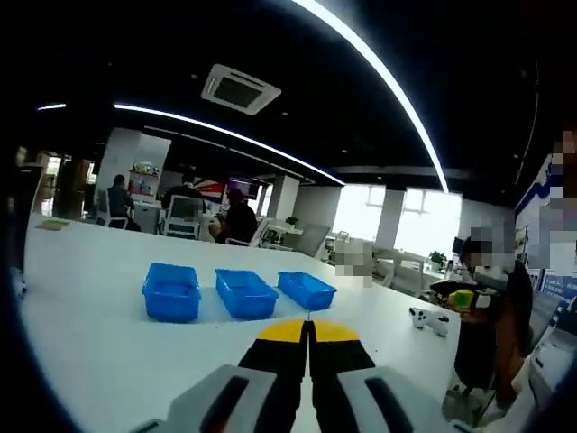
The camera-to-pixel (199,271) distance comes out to 0.55 meters.
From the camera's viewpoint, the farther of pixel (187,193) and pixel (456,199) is pixel (456,199).
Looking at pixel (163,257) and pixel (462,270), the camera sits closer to pixel (163,257).
